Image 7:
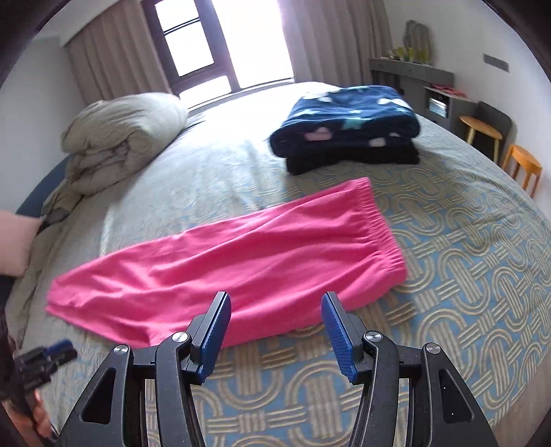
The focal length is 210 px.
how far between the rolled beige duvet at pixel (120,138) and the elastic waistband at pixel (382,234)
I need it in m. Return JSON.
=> {"estimate_m": 0.930}
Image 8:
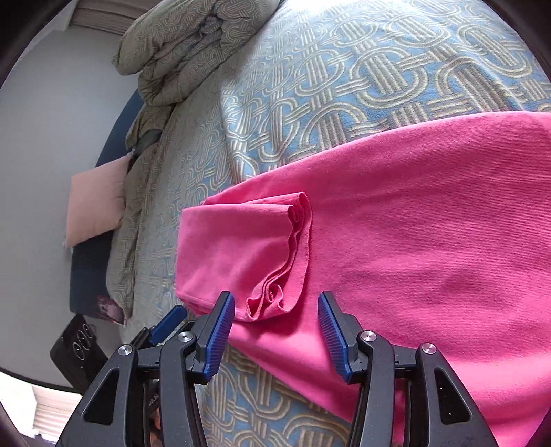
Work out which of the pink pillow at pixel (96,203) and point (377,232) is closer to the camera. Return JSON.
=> {"estimate": "point (377,232)"}
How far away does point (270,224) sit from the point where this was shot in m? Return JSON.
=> {"estimate_m": 0.143}
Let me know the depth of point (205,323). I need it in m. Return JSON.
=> {"estimate_m": 0.090}
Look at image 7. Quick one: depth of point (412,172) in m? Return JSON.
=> {"estimate_m": 0.308}
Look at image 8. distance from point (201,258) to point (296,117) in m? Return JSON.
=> {"estimate_m": 0.171}
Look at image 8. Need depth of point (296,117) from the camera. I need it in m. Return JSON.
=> {"estimate_m": 0.183}
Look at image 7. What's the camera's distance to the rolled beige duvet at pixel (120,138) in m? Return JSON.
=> {"estimate_m": 0.603}
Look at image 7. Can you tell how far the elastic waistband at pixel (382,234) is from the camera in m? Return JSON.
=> {"estimate_m": 0.213}
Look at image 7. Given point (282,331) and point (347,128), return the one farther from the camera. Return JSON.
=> {"estimate": "point (347,128)"}
